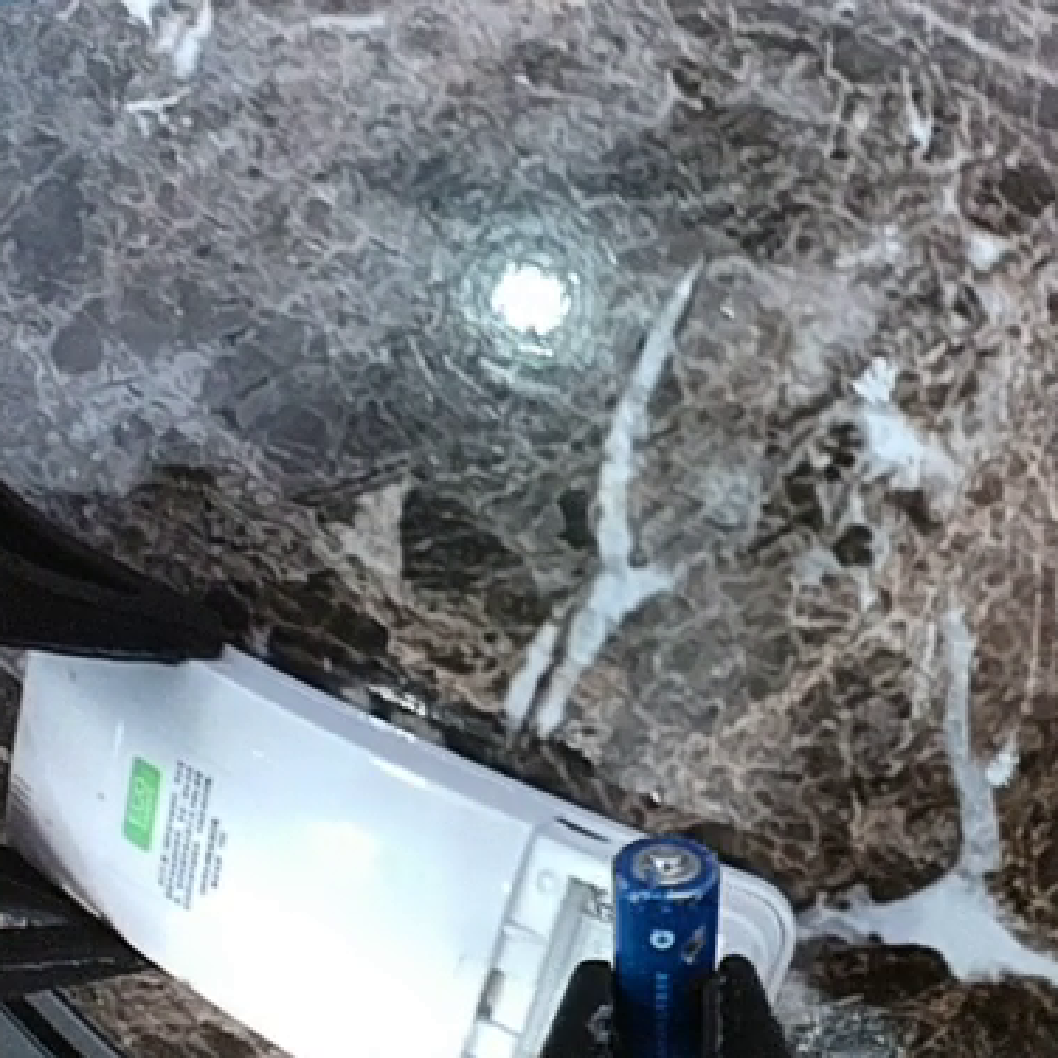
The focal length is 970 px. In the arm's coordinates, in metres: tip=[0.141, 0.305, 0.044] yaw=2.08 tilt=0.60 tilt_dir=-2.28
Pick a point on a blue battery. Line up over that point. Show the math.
Blue battery: pixel (668, 879)
Where the gripper would land: (661, 998)
Error right in the picture ~ 0.003 m
Error up in the picture ~ 0.016 m
Picture right, in the arm's axes = (cos(yaw), sin(yaw)) = (cos(2.08), sin(2.08)) = (-0.487, 0.873)
Picture up, in the arm's axes = (-sin(yaw), cos(yaw)) = (-0.873, -0.487)
Move = error right * picture right + error up * picture up = 0.003 * (-0.487, 0.873) + 0.016 * (-0.873, -0.487) = (-0.015, -0.005) m
Target = tip + move = (0.141, 0.305) + (-0.015, -0.005) = (0.126, 0.300) m
Distance to move = sqrt((-0.015)**2 + (-0.005)**2) = 0.016 m
Lined up to begin with (within 0.02 m)? 0.016 < 0.02, so yes
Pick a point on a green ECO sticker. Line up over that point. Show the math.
Green ECO sticker: pixel (142, 786)
Where the gripper would land: (661, 998)
Error right in the picture ~ -0.090 m
Error up in the picture ~ 0.013 m
Picture right, in the arm's axes = (cos(yaw), sin(yaw)) = (cos(2.08), sin(2.08)) = (-0.487, 0.873)
Picture up, in the arm's axes = (-sin(yaw), cos(yaw)) = (-0.873, -0.487)
Move = error right * picture right + error up * picture up = -0.090 * (-0.487, 0.873) + 0.013 * (-0.873, -0.487) = (0.032, -0.085) m
Target = tip + move = (0.141, 0.305) + (0.032, -0.085) = (0.173, 0.220) m
Distance to move = sqrt(0.032**2 + (-0.085)**2) = 0.091 m
Lined up to begin with (within 0.02 m)? 0.091 >= 0.02, so no
